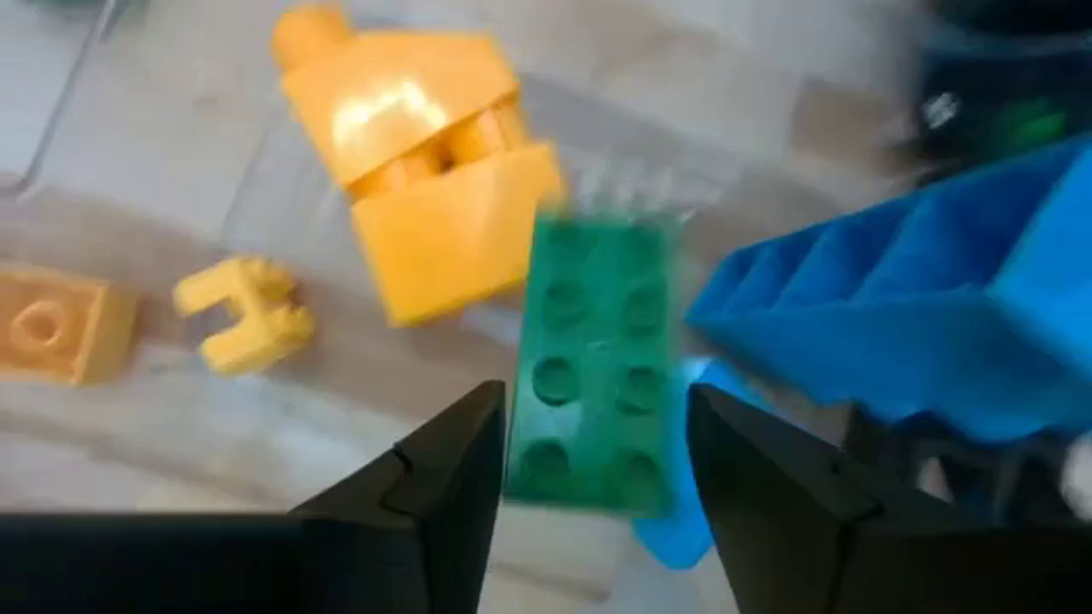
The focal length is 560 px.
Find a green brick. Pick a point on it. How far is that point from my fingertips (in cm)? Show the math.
Where the fingertips would meet: pixel (599, 403), depth ≈ 10.9 cm
Green brick: pixel (587, 357), depth ≈ 9.8 cm
Forward = object depth − fingertip depth = 9.8 − 10.9 = -1.1 cm
Right of the fingertips ≈ -0.3 cm
Down from the fingertips ≈ -1.0 cm
Total distance = √(forward² + right² + down²) = √((-1.1)² + (-0.3)² + (-1.0)²) = 1.5 cm
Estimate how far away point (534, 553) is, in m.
0.201
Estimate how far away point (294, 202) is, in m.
0.194
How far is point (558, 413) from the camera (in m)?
0.095
